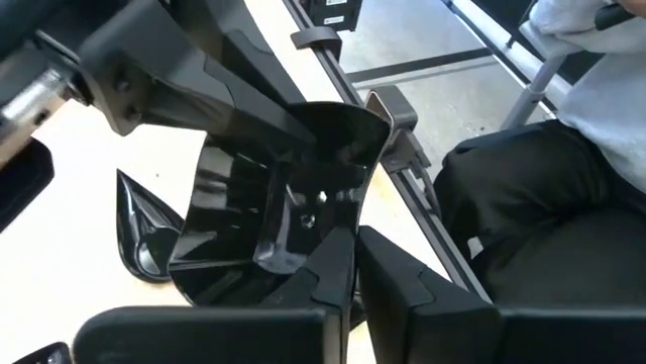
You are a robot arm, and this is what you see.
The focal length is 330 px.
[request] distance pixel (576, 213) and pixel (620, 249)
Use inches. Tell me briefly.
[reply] The segment joining pixel (576, 213) and pixel (620, 249) has a length of 4 in.
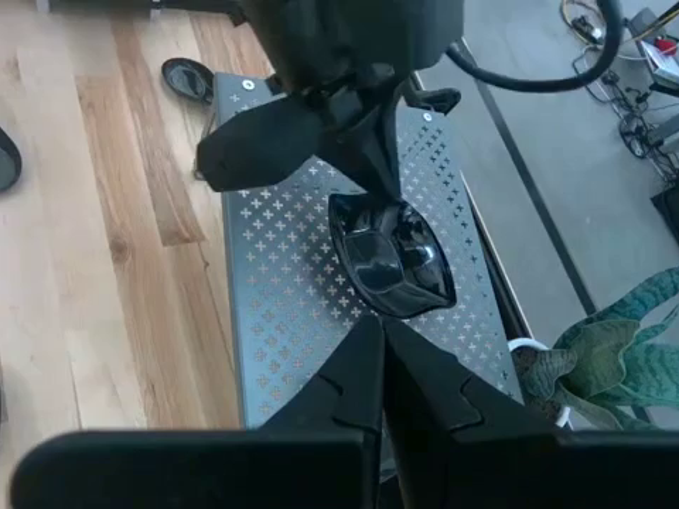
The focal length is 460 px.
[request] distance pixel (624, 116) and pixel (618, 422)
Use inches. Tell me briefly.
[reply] The segment joining pixel (624, 116) and pixel (618, 422) has a length of 110 in.
